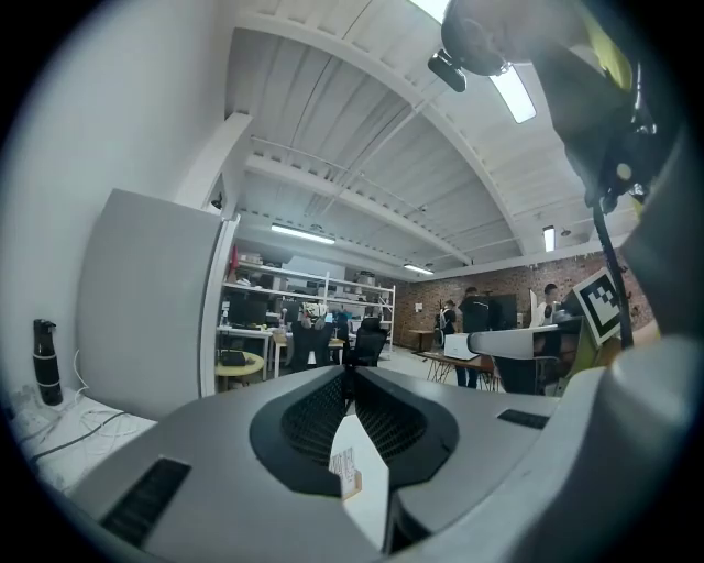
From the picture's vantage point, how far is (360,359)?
1.60m

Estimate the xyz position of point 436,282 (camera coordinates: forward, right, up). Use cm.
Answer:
(510.1, 276.4, -5.0)

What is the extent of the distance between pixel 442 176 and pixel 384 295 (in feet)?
11.28

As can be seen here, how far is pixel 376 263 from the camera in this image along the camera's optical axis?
486.6 cm

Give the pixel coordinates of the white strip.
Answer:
(358, 472)

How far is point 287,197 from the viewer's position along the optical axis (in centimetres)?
249.0

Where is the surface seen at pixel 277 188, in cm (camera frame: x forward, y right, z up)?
(227.5, -115.6, 144.0)

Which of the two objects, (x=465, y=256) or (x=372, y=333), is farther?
(x=465, y=256)

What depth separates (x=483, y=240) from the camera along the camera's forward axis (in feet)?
10.05

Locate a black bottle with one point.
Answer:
[45,360]

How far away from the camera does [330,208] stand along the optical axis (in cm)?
276.0

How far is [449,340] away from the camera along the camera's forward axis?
1.71m

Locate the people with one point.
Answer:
(475,312)

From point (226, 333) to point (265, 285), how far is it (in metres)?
1.64

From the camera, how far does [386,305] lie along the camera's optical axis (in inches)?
168.54

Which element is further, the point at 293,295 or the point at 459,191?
the point at 293,295

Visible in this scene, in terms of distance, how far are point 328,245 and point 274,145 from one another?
272.5 cm

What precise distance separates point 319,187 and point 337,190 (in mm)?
256

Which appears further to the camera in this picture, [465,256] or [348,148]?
[465,256]

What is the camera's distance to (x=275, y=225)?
2.55m
